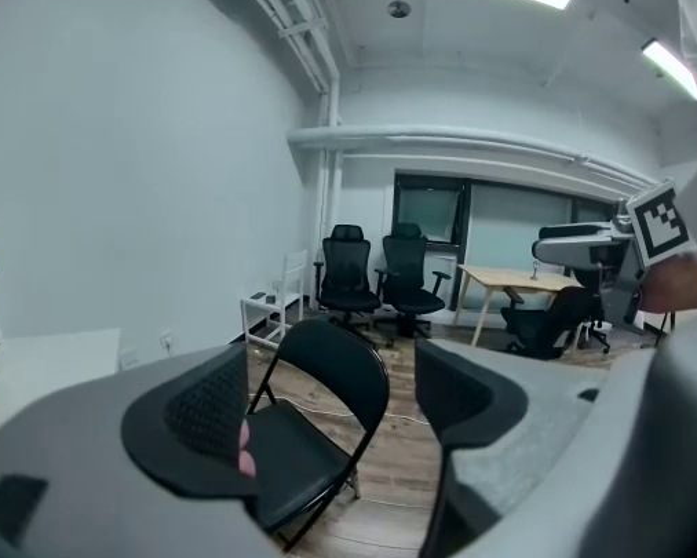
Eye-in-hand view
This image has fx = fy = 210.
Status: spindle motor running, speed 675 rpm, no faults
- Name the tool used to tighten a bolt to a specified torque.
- A torque wrench
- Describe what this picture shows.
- A wide-angle view past two gripper fingers shows a white-walled room with a black folding chair, several black office chairs, a white chair and a wooden table on a wood-look floor.
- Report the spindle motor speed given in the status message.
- The spindle motor speed is 675 rpm.
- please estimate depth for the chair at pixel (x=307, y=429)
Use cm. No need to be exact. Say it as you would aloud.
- Sixty-eight centimetres.
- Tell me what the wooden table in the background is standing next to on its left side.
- A black office chair
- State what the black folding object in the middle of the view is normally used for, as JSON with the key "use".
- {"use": "sitting on"}
